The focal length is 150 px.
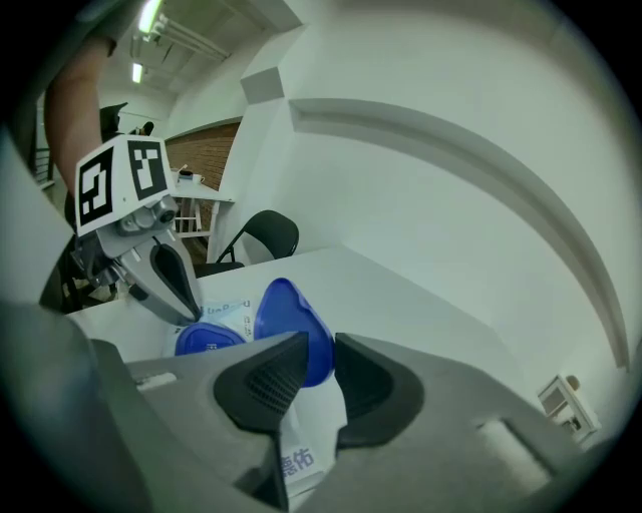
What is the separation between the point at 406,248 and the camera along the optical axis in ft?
2.206

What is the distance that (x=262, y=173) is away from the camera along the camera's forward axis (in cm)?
84.3

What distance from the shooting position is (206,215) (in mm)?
1358

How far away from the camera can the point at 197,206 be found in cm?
77.1

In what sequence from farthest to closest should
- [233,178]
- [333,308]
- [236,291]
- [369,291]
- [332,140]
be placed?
1. [233,178]
2. [332,140]
3. [369,291]
4. [333,308]
5. [236,291]

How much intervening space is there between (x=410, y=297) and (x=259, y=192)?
100.9 cm

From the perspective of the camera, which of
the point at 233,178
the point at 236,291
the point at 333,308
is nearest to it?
the point at 236,291

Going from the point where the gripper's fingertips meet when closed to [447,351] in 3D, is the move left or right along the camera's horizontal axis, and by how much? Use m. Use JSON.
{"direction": "right", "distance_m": 0.309}

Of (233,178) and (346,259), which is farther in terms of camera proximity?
(233,178)

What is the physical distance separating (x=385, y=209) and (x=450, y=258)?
38.8 centimetres

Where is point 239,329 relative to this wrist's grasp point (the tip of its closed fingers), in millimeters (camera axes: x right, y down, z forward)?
(-84, 26, 37)

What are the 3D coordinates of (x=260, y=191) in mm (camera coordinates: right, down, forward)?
(-407, -422, 901)

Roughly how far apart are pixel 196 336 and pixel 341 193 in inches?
31.88

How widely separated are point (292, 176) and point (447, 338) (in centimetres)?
108.2

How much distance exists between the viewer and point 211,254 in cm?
102.2

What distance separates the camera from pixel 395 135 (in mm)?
591

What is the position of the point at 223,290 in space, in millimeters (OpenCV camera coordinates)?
(-161, 54, 216)

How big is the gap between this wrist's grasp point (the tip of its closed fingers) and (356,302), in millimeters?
257

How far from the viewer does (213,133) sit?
1236 millimetres

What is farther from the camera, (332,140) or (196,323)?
(332,140)

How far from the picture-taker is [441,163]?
527 millimetres

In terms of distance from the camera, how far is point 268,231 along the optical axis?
749 millimetres

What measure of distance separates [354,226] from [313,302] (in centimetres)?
57.3

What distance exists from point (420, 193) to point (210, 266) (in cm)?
113.9

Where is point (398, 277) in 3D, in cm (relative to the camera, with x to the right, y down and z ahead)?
(35.7, 9.7, 66.5)

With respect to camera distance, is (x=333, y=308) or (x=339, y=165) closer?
(x=333, y=308)

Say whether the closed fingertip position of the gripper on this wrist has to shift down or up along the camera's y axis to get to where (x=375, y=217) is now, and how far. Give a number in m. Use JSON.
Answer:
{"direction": "up", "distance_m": 0.245}
